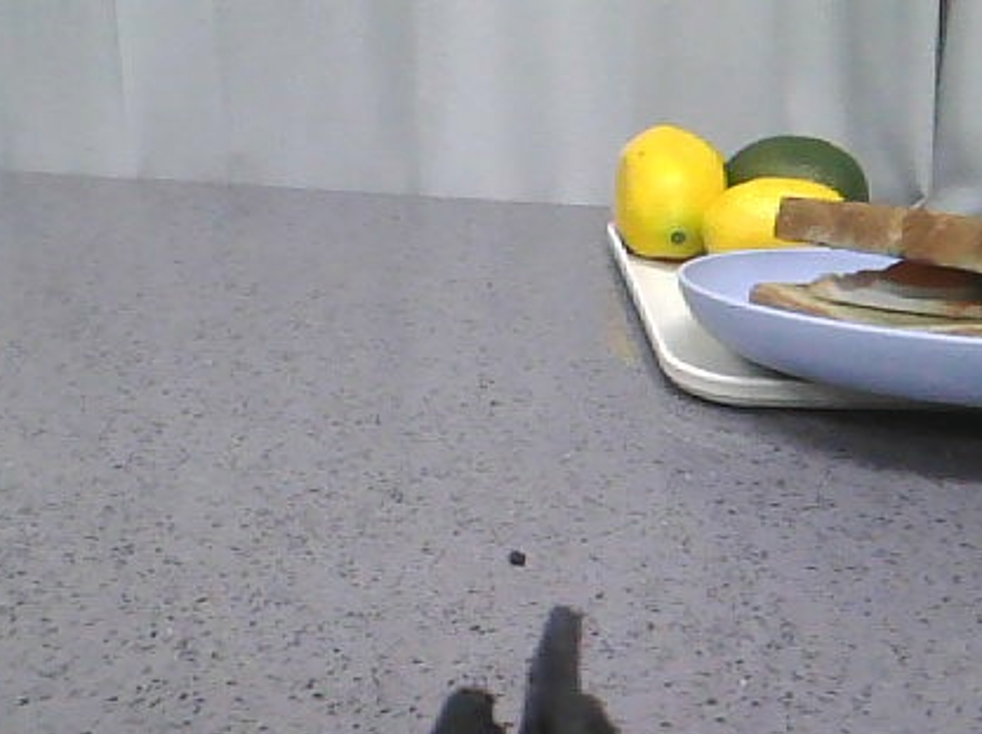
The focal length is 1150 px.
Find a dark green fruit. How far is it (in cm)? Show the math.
Position in the image: (797, 163)
Edge pixels: (732, 155), (862, 173)
Size in pixels = √((862 − 732)² + (173 − 155)²) = 131 px
True size ≈ 7.2 cm
Distance = focal length × true size ÷ size in pixels = 1150 × 7.2 ÷ 131 = 63.2 cm
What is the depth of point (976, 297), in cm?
45.4
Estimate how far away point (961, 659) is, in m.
0.320
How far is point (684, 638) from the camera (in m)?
0.321
